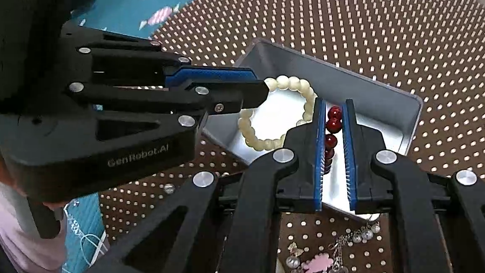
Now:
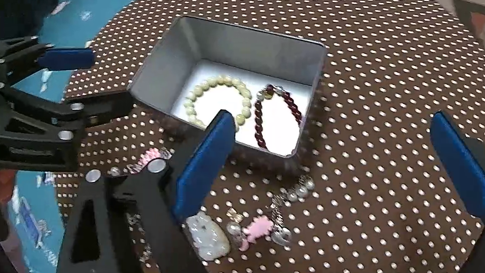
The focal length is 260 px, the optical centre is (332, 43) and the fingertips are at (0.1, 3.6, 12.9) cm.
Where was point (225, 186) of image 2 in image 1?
[291, 221]
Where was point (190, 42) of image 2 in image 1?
[264, 62]
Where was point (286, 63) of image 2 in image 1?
[367, 102]
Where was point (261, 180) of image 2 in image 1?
[328, 219]
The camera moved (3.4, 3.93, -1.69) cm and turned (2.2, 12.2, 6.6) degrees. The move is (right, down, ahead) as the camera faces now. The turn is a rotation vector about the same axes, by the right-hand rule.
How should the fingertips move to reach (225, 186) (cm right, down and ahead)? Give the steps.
Match in image 1: (291, 221)
Lens distortion: too large to triangulate
Estimated depth ≈ 17.4 cm
Right of the camera ≈ -8.6 cm
Down from the camera ≈ 11.6 cm
From the fingertips = (right, down, depth) − fingertips = (-8.6, 11.6, 17.4) − (0.1, 3.6, 12.9) = (-8.7, 8.0, 4.5) cm
Would the fingertips close on that exact spot? no
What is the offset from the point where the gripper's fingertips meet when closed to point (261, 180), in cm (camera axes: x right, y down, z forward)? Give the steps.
Match in image 1: (328, 219)
Lens distortion: too large to triangulate
Estimated depth ≈ 18.2 cm
Right of the camera ≈ -5.6 cm
Down from the camera ≈ 11.0 cm
From the fingertips = (right, down, depth) − fingertips = (-5.6, 11.0, 18.2) − (0.1, 3.6, 12.9) = (-5.7, 7.4, 5.3) cm
Would the fingertips close on that exact spot? no
